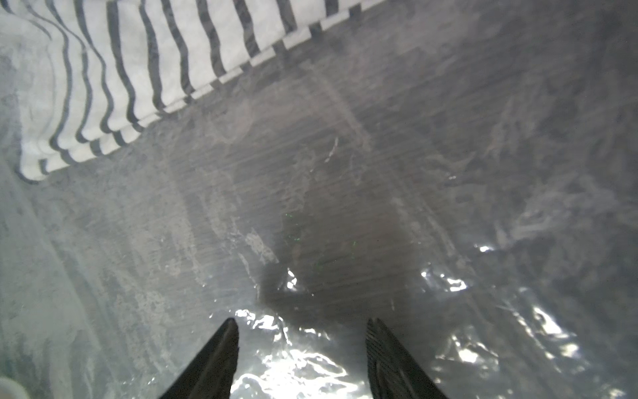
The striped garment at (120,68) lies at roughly 0.13 m from the camera.
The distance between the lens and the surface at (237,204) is 0.11 m.
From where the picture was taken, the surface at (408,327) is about 0.09 m away.
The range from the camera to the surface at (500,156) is 0.08 m.
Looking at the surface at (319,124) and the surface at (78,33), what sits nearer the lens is the surface at (319,124).
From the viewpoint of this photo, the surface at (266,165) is 0.11 m away.
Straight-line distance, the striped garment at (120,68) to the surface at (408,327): 0.20 m.
